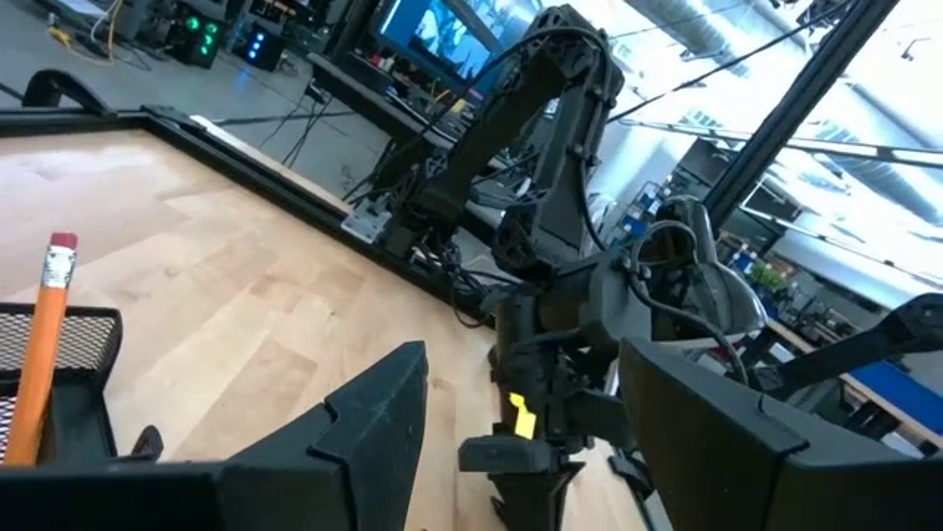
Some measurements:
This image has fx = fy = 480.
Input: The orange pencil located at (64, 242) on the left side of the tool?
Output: yes
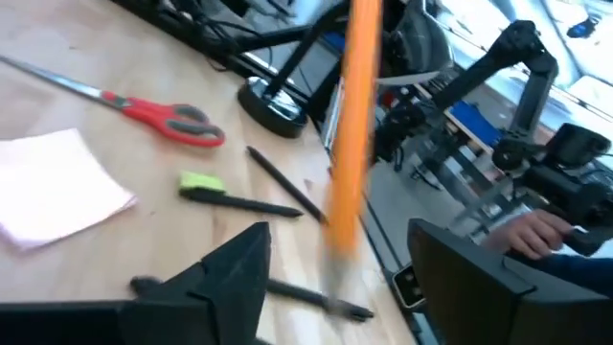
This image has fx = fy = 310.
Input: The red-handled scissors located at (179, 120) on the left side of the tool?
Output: yes
